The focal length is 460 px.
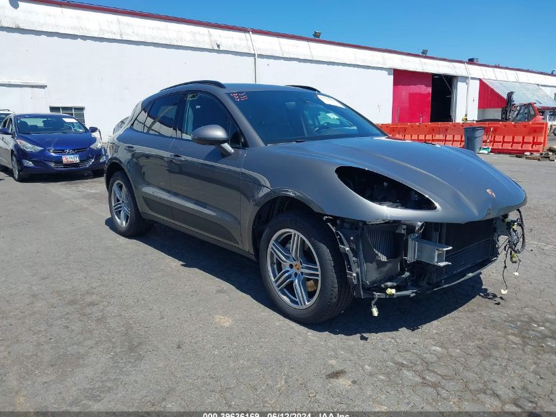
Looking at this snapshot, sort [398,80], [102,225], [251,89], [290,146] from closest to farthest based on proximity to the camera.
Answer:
1. [290,146]
2. [251,89]
3. [102,225]
4. [398,80]

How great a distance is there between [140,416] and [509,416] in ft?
6.25

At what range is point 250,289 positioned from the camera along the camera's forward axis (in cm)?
403

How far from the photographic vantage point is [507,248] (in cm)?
376

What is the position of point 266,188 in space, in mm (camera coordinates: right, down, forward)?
(-89, -148, 3444)

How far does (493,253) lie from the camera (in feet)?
11.4

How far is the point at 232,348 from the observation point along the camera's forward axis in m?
3.04

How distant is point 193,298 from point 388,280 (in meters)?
1.70

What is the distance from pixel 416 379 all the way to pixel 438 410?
0.28 m

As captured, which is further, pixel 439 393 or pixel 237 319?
pixel 237 319

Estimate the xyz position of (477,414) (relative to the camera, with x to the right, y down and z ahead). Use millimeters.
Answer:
(1034, 1067, 2368)

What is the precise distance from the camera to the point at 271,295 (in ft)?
11.7

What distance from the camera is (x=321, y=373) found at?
8.99 ft

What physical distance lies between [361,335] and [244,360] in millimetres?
849

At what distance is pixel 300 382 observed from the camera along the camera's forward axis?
2.66m

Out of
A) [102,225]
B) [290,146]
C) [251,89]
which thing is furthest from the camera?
[102,225]

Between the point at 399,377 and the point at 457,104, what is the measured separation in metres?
40.6

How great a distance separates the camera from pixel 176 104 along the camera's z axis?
479 cm

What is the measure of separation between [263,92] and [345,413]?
3.00 m

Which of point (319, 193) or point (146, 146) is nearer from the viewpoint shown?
point (319, 193)

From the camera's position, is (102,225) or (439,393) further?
(102,225)

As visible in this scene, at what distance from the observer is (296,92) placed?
4644 millimetres

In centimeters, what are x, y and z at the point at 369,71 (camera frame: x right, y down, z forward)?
(659, -983, 3287)
